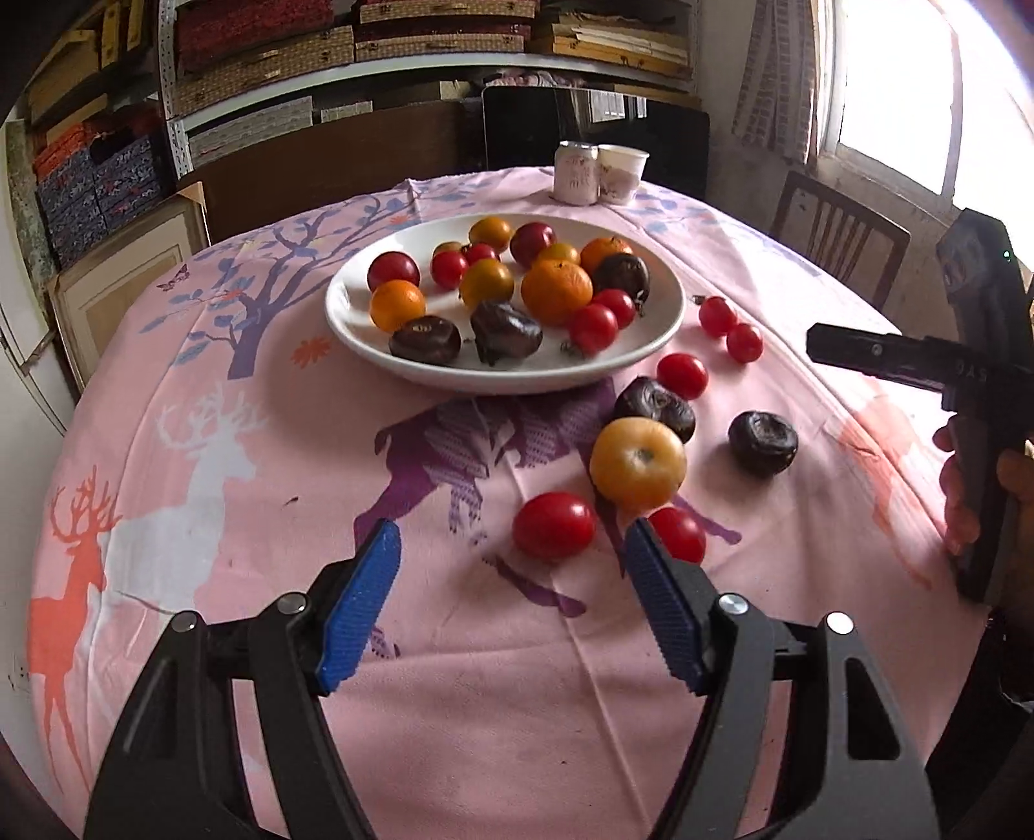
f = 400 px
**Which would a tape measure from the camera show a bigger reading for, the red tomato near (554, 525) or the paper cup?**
The paper cup

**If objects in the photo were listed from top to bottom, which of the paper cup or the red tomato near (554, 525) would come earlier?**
The paper cup

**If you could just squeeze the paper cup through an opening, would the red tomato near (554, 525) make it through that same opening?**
Yes

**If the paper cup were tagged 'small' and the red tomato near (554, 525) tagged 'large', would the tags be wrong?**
Yes

